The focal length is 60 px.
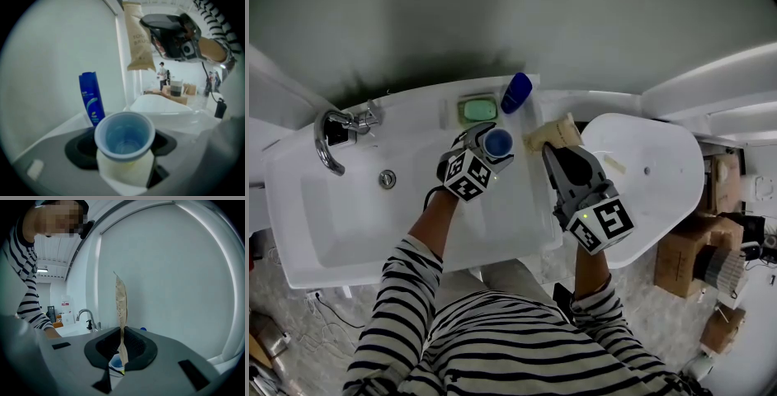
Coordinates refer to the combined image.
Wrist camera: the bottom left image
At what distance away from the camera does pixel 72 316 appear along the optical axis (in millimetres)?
1176

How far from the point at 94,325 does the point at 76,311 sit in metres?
0.826

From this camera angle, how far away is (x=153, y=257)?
37.5 cm

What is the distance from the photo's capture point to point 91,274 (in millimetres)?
718

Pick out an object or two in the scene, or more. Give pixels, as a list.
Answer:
- paper packet (120,311)

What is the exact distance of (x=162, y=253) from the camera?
1.094 ft

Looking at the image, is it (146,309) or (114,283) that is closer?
(146,309)

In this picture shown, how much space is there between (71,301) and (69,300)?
2.81 inches

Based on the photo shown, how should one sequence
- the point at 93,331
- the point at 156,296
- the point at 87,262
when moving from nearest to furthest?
1. the point at 156,296
2. the point at 93,331
3. the point at 87,262

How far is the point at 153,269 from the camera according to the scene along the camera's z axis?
38.3 centimetres

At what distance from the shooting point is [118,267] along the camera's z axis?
0.565 metres

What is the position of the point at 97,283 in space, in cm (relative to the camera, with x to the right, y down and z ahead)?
(-35.1, -20.0, 76.3)

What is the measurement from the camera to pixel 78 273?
885 mm

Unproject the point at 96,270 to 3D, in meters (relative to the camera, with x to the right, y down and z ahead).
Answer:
(-0.396, -0.413, 0.784)

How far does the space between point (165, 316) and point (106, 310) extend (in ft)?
1.928

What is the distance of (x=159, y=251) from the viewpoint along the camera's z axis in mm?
345

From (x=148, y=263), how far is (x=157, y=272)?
0.103m

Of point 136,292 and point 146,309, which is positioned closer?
point 146,309
